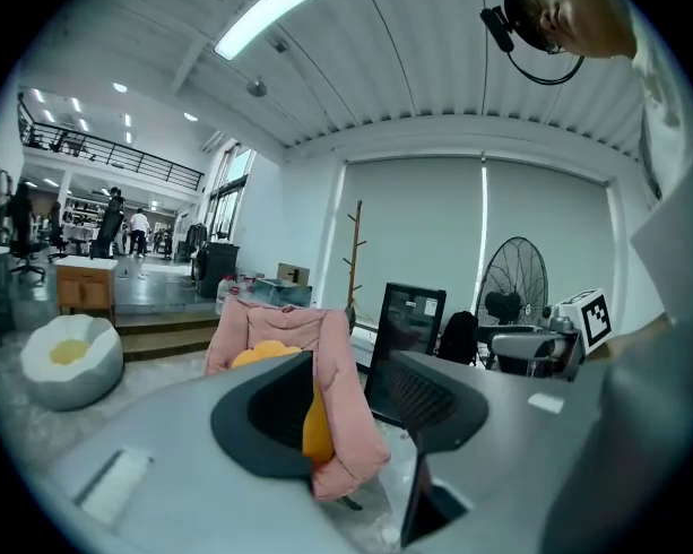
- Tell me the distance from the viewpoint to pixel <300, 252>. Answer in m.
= 2.17
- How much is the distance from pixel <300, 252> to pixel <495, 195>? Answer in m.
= 2.36
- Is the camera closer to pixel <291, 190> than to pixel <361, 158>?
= no
